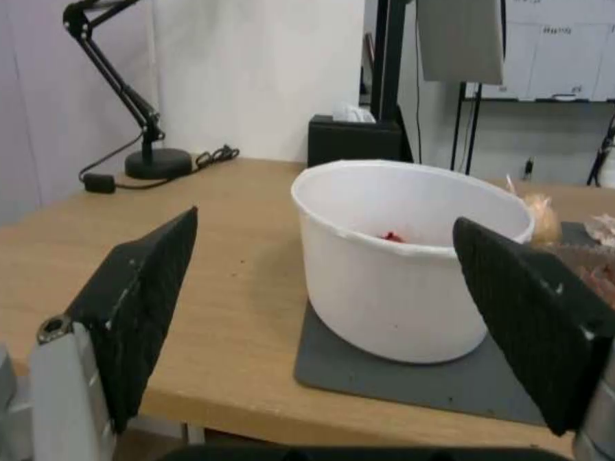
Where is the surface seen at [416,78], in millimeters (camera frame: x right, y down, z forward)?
(859, -897, 2630)

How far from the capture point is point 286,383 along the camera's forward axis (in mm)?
272

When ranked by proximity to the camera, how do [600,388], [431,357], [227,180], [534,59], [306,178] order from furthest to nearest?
[534,59], [227,180], [306,178], [431,357], [600,388]

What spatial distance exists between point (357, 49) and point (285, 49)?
0.174 metres

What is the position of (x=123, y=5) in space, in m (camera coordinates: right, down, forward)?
(-0.378, -0.349, 0.669)

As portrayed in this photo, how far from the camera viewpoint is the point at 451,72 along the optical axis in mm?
1876

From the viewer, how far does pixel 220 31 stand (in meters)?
0.826

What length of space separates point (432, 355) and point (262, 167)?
2.010 feet

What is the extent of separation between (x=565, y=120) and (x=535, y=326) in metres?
3.538

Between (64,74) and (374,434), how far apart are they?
1034mm

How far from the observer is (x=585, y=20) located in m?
2.509

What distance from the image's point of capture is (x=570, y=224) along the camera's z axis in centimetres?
57.3

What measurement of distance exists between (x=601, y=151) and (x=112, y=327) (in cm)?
287.1

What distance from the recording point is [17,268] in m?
0.387

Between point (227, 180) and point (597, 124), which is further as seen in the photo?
point (597, 124)

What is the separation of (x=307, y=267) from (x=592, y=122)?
138.54 inches

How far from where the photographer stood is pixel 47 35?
85.0cm

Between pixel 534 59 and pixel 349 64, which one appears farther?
pixel 534 59

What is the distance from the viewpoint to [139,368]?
0.280 ft

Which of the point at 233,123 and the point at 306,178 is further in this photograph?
the point at 233,123

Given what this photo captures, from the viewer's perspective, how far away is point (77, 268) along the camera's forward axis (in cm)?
39.4

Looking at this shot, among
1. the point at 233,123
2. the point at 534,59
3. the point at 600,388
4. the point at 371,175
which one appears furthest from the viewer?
the point at 534,59

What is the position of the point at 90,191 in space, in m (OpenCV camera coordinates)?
(-0.409, -0.055, 0.615)
